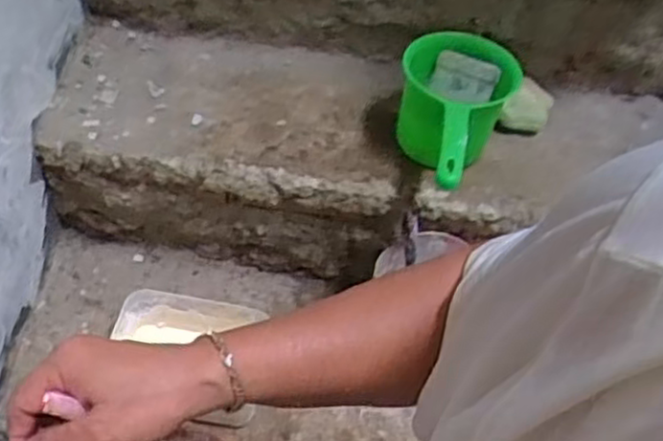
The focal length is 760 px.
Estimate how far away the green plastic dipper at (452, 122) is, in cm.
90.7
